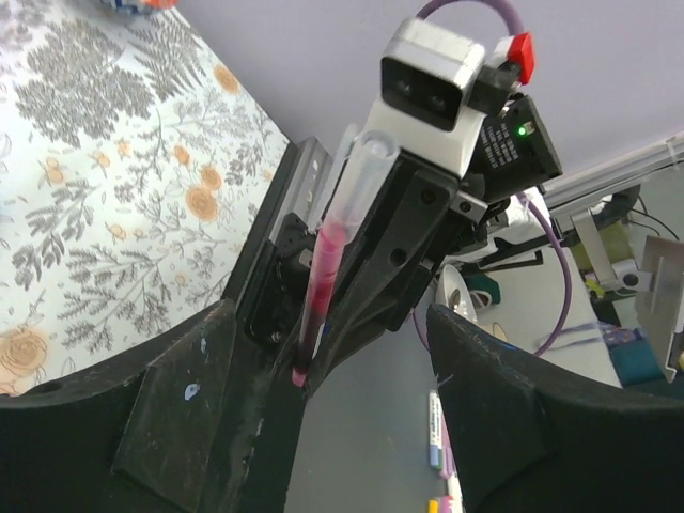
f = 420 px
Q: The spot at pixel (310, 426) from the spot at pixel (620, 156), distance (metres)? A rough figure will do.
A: ~0.60 m
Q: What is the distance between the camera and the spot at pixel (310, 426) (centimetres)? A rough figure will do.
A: The depth is 46 cm.
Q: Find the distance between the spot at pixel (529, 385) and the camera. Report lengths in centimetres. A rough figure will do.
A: That's 8 cm.
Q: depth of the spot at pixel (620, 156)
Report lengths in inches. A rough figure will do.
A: Approximately 25 in.
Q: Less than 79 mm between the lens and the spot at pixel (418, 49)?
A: No
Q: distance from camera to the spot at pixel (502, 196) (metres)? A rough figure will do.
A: The spot at pixel (502, 196) sits about 0.28 m away.
